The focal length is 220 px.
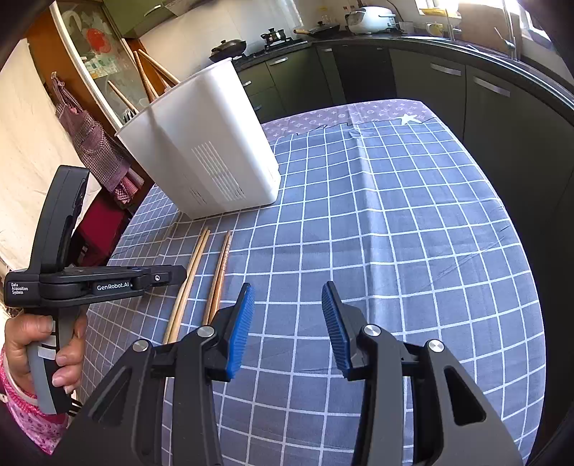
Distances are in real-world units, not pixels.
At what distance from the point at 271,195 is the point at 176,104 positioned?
136 millimetres

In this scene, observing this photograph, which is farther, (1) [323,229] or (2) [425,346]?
(1) [323,229]

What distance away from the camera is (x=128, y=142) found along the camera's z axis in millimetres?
177

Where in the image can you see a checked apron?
(86,139)

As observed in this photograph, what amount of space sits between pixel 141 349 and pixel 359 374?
7.9cm

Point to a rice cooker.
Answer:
(373, 19)

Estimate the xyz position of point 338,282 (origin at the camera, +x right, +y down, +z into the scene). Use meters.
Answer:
(0.040, 0.035, 0.163)

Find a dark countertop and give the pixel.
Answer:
[448, 39]

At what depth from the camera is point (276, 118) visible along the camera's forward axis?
5.204 feet

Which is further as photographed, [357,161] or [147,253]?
[147,253]

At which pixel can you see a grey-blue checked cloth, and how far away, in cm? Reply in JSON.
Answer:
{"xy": [394, 222], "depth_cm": 17.6}

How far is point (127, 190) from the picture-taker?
1.110m

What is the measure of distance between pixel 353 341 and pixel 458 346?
0.100 m

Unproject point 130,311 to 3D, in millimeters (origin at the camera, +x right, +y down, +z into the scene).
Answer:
(-201, 97, 224)

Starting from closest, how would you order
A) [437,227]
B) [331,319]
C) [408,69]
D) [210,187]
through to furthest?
[331,319], [437,227], [210,187], [408,69]

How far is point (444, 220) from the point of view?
6.16 inches

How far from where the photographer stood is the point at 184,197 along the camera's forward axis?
24.6cm

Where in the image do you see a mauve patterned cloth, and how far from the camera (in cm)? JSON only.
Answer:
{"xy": [359, 110], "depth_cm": 32.4}

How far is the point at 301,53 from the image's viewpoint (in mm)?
1204

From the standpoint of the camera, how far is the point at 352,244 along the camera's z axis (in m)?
0.178

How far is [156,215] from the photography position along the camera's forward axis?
342mm

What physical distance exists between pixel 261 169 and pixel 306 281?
0.116 m
